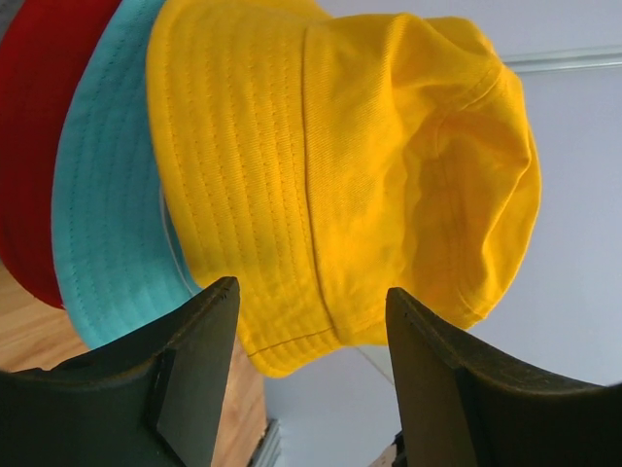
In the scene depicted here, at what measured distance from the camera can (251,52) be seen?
0.14 metres

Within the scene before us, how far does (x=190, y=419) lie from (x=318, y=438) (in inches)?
37.52

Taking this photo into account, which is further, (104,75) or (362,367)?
(362,367)

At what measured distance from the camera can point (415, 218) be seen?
18.9cm

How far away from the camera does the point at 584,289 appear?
2.573ft

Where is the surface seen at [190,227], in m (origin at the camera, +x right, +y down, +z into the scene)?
(-0.042, -0.002, 0.148)

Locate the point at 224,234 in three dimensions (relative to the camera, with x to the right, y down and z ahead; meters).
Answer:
(-0.031, 0.001, 0.152)

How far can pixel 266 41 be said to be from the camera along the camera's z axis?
14.4 cm

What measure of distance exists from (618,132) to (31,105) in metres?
0.90

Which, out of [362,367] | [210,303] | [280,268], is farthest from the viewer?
[362,367]

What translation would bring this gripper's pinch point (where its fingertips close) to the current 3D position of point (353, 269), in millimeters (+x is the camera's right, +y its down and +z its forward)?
(17, -5, 24)

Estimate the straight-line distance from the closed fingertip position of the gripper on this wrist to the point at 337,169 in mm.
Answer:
44

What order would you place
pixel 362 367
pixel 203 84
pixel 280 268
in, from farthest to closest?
1. pixel 362 367
2. pixel 280 268
3. pixel 203 84

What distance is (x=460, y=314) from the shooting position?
0.615 ft

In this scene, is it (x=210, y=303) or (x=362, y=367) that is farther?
(x=362, y=367)

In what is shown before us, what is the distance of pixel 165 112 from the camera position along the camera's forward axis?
13.9 cm

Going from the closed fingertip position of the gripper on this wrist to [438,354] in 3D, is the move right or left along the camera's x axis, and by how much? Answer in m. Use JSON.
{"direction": "right", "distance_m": 0.026}

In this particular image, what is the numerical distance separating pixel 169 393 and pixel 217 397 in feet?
0.14

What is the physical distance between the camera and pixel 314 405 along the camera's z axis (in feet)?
3.07

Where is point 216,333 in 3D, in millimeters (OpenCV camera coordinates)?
(-26, 27, 114)

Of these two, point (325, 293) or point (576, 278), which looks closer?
point (325, 293)

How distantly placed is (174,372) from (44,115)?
5.05 inches

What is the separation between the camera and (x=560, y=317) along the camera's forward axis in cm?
79.8

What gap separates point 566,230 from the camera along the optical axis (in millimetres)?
783

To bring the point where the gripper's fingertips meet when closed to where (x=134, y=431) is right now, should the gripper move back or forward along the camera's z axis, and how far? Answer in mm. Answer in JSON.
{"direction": "back", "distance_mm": 85}

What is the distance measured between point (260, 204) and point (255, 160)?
1.6 cm
